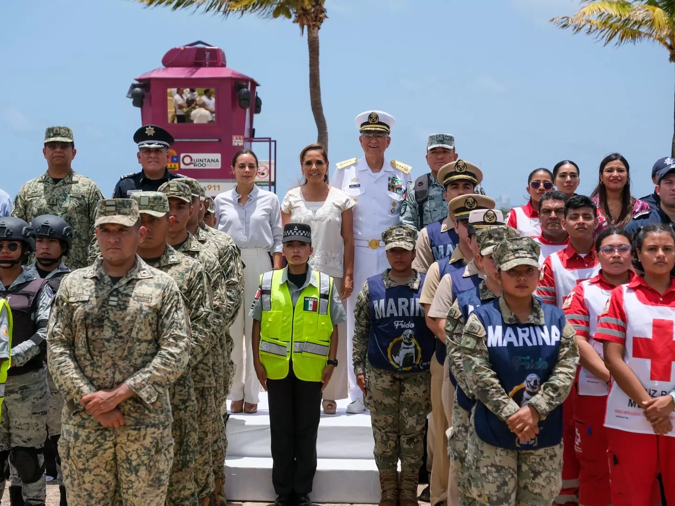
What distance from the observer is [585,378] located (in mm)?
4802

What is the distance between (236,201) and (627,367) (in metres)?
3.69

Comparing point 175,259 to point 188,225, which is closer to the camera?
point 175,259

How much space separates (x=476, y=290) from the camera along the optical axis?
4368 mm

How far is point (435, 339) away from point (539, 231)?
129 centimetres

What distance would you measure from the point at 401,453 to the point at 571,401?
48.0 inches

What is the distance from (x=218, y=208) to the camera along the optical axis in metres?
6.81

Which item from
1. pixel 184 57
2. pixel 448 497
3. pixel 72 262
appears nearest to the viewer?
pixel 448 497

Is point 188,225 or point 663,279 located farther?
point 188,225

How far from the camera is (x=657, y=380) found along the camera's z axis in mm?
4317

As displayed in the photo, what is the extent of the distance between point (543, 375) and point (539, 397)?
0.14 meters

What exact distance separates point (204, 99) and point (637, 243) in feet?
48.9

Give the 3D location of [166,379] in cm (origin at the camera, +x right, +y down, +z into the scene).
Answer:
(-87, 64, 388)

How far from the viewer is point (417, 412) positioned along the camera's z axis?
5.34 m

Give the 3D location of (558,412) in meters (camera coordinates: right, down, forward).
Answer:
(1.16, 0.83, 4.02)

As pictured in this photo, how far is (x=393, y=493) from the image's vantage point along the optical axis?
17.6 feet

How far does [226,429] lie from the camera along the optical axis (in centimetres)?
620

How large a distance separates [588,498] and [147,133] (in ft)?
13.5

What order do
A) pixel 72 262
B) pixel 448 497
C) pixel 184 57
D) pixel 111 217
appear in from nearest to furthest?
pixel 111 217
pixel 448 497
pixel 72 262
pixel 184 57

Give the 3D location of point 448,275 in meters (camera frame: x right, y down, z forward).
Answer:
(0.69, 0.14, 4.77)

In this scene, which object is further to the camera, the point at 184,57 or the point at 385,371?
the point at 184,57

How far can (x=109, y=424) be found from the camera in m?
3.78

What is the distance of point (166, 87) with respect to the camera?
18.1m
